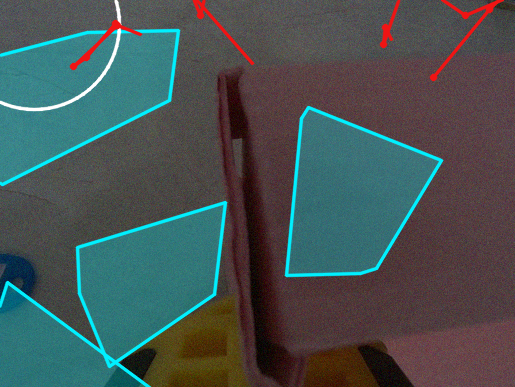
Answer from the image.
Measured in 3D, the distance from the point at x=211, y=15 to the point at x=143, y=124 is 78 millimeters.
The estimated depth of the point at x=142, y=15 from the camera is 171 millimeters.
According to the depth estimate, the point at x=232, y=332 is 70 millimeters from the camera.
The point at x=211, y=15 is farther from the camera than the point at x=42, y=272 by 50 millimeters.
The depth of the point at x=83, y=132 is 147 millimeters.
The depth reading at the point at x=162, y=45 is 167 millimeters.
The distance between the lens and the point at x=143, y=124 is 151 millimeters.
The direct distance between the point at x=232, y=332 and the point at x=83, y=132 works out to 123 millimeters.
